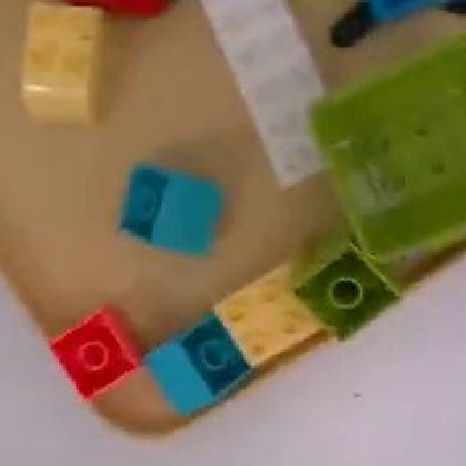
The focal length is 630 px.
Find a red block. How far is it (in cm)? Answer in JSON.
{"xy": [98, 352], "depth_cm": 28.7}
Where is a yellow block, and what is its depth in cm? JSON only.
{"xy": [66, 34], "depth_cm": 27.1}
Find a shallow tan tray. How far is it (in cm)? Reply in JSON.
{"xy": [37, 188], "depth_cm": 30.4}
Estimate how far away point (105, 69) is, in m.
0.29
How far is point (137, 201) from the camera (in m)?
0.28
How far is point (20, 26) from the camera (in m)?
0.29
